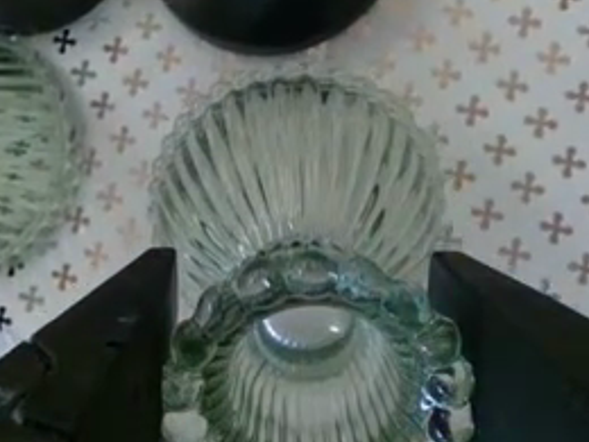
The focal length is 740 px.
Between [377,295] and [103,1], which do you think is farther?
[103,1]

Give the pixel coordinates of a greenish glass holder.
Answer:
[304,291]

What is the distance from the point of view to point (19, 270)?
180mm

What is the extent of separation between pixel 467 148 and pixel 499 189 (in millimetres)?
11

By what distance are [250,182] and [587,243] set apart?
84 mm

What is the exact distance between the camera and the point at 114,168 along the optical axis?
176 millimetres

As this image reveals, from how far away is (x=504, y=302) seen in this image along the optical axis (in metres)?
0.09

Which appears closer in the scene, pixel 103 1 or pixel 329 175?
pixel 329 175

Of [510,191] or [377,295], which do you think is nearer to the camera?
[377,295]

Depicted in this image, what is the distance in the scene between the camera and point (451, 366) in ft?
0.30

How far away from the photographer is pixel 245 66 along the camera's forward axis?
17.1 centimetres

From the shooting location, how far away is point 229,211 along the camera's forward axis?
112mm

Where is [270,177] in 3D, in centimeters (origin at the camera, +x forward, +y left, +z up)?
(11.1, 0.4, 0.7)

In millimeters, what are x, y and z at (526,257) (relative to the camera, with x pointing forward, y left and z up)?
(161, -49, -7)

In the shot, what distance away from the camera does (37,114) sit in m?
0.17

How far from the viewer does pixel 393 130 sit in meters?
0.12

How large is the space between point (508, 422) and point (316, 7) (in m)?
0.10

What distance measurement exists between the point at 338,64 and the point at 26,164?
77mm
